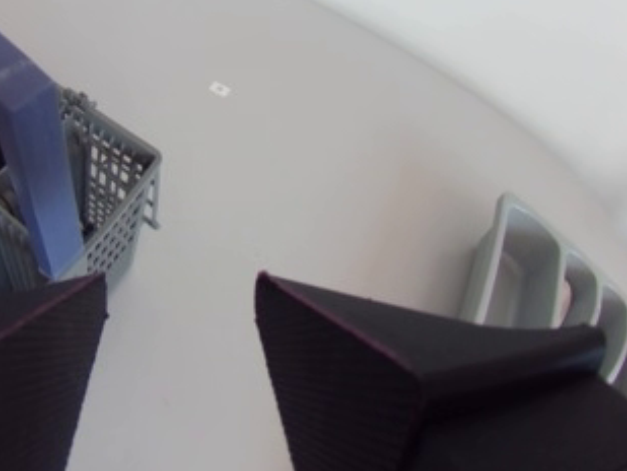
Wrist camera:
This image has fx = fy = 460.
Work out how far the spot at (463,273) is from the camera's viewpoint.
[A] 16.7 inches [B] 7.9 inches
[A]

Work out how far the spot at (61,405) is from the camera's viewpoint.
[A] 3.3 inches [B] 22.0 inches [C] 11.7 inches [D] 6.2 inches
[A]

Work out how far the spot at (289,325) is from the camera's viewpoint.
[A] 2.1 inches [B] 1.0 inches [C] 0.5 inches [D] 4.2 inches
[D]

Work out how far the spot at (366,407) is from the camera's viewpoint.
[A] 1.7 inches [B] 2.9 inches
[B]

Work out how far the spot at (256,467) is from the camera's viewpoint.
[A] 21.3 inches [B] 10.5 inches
[B]

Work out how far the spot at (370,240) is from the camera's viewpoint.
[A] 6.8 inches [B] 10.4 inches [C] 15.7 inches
[C]

